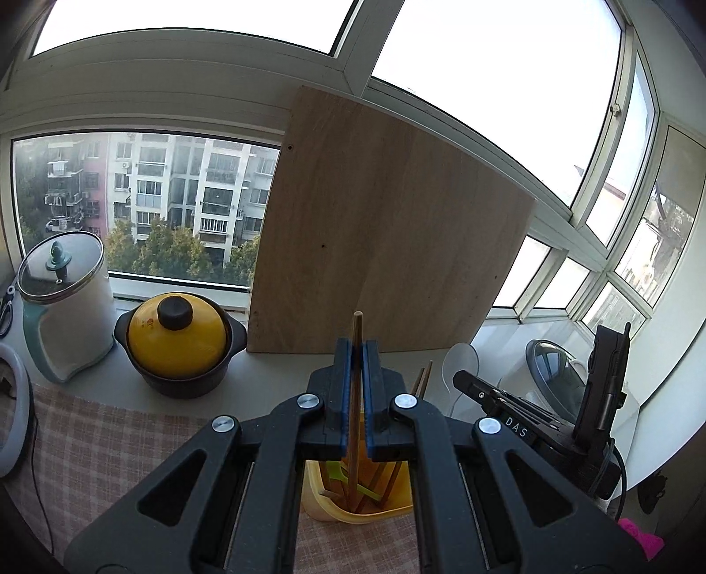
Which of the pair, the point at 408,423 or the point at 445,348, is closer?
the point at 408,423

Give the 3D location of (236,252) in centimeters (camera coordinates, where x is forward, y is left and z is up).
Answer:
(47.8, 22.2, 5.0)

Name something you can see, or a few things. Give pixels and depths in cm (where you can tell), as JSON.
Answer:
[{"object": "checked cloth", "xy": [110, 442]}, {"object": "green utensil", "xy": [340, 475], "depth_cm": 21.8}, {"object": "yellow-lidded dark pot", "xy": [177, 340], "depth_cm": 28.2}, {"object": "thin round wooden chopstick", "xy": [355, 398]}, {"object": "yellow plastic utensil holder", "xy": [353, 504]}]

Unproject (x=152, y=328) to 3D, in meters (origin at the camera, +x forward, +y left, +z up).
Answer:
(0.274, 0.258, -0.063)

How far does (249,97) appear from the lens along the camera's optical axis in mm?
270

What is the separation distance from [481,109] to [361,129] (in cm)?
32.9

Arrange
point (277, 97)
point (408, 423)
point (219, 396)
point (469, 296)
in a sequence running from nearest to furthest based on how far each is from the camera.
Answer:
point (408, 423) → point (277, 97) → point (219, 396) → point (469, 296)

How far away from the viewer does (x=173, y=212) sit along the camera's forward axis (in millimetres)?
389

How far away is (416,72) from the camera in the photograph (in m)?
0.371

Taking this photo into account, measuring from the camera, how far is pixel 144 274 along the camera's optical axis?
16.73 inches

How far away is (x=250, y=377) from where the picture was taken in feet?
1.290

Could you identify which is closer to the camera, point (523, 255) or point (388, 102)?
point (388, 102)

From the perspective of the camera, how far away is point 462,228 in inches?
18.19

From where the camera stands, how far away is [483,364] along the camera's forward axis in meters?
0.633

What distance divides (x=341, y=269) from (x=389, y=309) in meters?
0.136

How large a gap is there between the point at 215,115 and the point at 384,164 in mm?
242

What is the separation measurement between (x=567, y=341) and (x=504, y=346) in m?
0.612

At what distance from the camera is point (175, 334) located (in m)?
0.284
